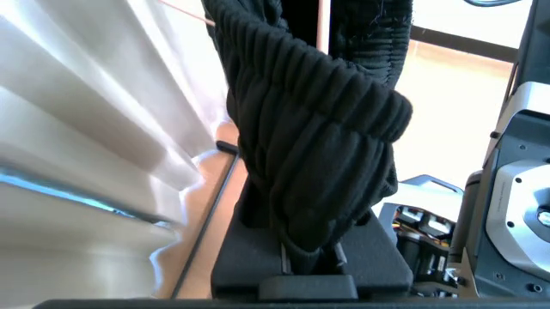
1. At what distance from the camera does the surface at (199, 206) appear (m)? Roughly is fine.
around 1.28 metres
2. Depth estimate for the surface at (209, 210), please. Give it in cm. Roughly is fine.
around 127 centimetres
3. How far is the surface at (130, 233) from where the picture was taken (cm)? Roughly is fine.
around 92 centimetres
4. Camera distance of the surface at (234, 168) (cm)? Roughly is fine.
around 133 centimetres
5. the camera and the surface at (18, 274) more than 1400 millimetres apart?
no
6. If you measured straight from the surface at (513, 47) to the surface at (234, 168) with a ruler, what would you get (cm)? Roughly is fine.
around 146 centimetres
